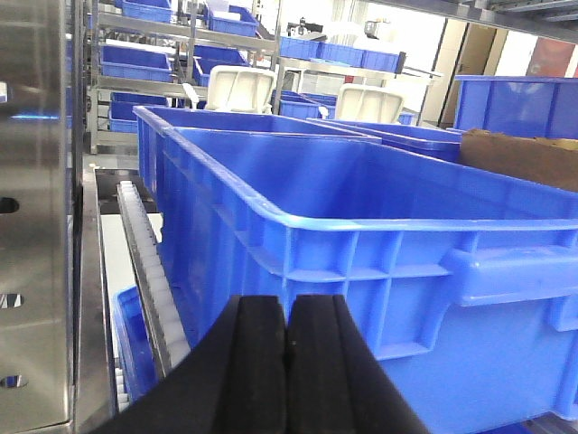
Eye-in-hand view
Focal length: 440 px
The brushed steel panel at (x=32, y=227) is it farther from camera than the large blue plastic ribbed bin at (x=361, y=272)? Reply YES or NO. NO
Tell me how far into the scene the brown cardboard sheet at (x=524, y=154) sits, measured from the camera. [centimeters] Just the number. 63.1
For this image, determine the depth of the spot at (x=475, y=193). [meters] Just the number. 0.483
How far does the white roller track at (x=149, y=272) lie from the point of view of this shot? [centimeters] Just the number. 51.9
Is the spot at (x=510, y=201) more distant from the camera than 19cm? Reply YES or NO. YES
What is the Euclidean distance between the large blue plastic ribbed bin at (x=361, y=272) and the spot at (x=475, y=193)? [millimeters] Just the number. 311
